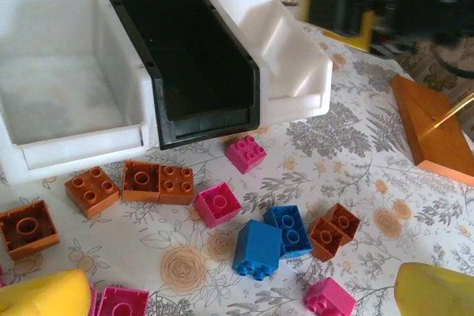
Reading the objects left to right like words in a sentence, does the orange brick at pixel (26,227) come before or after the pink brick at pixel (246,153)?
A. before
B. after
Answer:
A
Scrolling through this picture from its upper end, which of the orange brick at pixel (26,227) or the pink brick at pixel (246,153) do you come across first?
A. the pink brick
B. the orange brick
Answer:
A
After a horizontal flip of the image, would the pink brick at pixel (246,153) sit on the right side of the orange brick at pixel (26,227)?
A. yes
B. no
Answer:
B
